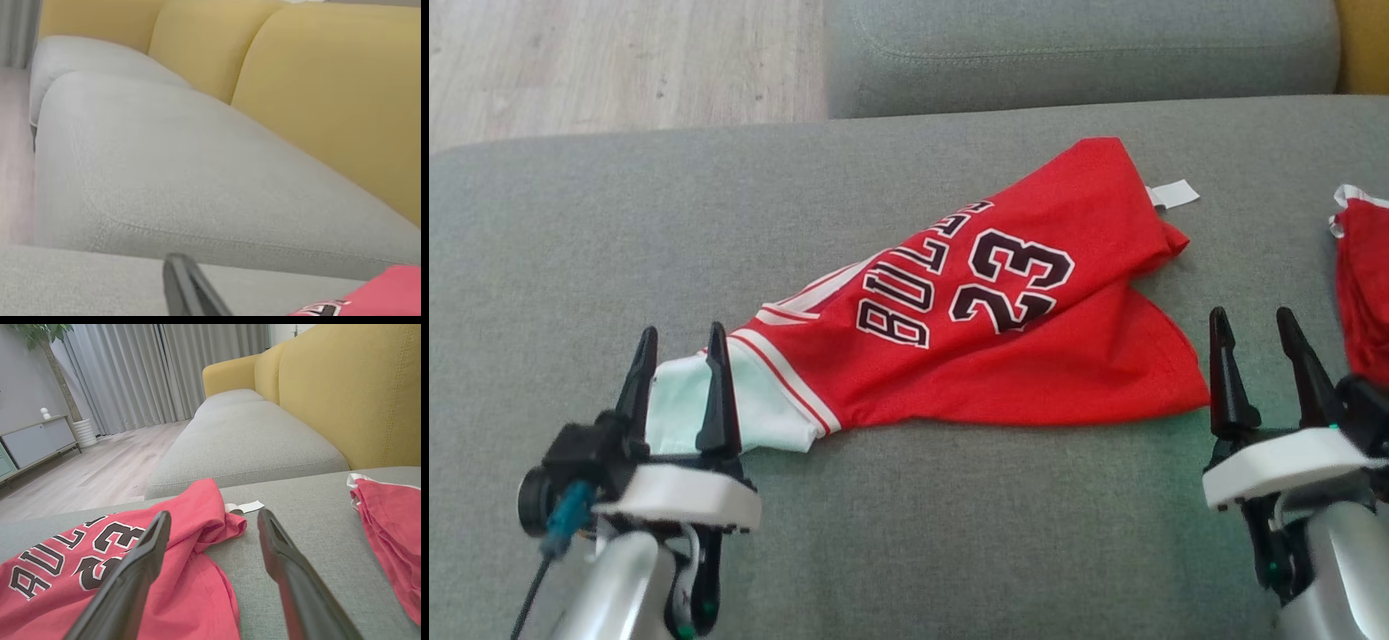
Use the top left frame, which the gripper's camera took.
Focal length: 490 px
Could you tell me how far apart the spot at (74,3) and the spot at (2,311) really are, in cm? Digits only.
260.0
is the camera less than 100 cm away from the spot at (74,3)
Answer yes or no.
No.
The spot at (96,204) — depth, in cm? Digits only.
61.4
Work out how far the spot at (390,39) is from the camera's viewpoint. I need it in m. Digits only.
1.144
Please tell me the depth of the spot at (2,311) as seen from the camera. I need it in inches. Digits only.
10.9
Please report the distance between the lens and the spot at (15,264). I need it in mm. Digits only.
347
